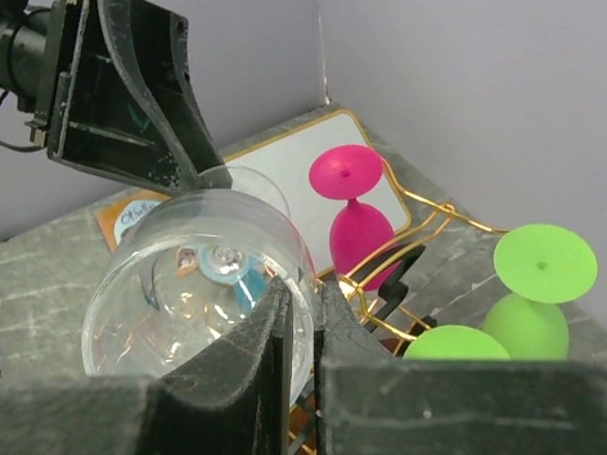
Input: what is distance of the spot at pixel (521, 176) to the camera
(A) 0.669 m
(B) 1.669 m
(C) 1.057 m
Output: A
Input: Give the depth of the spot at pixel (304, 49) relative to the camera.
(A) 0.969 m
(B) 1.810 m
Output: A
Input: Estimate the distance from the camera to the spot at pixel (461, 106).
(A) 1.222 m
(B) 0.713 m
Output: B
